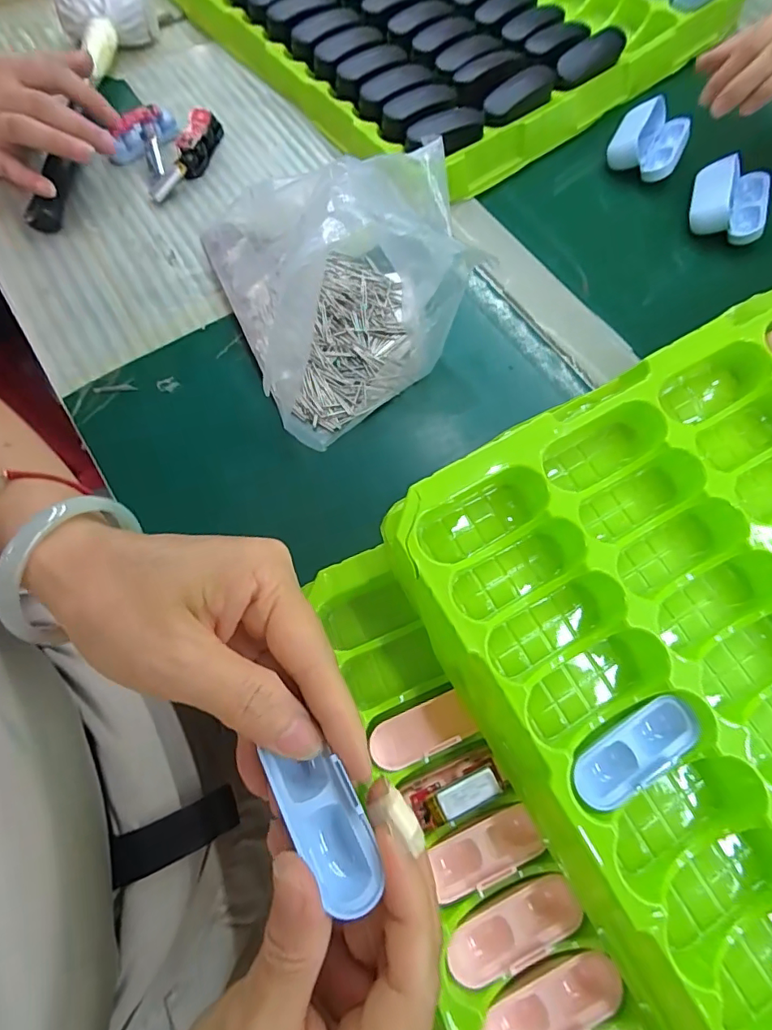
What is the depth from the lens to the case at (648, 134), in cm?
40.5
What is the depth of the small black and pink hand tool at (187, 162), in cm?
40.0
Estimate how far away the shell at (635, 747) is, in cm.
22.8
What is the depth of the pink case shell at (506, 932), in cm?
22.6
